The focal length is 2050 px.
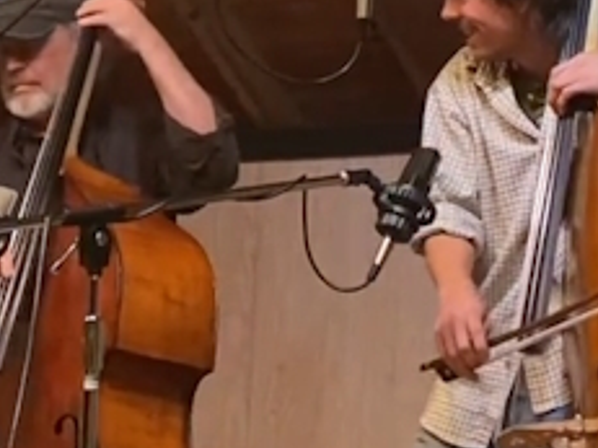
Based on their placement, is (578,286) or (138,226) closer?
(578,286)

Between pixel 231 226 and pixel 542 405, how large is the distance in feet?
8.15

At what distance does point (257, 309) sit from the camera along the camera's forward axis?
5154 mm

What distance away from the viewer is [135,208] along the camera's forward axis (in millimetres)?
2593

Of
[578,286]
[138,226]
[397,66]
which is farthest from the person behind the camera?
[397,66]

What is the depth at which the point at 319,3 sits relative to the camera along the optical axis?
16.1ft

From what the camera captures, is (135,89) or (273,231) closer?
(135,89)

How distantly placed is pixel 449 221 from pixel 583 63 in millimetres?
391

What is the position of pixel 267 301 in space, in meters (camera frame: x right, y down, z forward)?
(-0.08, 0.19, 5.14)

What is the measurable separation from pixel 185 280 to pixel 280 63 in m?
2.04

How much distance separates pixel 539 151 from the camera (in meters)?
2.81

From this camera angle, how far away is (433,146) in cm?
291

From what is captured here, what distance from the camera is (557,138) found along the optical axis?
2.67 m

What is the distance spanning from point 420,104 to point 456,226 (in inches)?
81.9

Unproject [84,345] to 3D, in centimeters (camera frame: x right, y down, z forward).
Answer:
(-31, 17, 294)

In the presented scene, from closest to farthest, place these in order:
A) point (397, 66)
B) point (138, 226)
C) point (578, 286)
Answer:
point (578, 286)
point (138, 226)
point (397, 66)

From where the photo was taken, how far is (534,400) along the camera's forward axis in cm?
280

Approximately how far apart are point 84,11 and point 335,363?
2068 mm

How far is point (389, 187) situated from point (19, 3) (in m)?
0.51

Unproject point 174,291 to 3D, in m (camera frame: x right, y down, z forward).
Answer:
(-0.19, 0.10, 3.13)

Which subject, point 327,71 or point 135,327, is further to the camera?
point 327,71

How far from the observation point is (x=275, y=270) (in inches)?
202

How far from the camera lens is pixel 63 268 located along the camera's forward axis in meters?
3.10
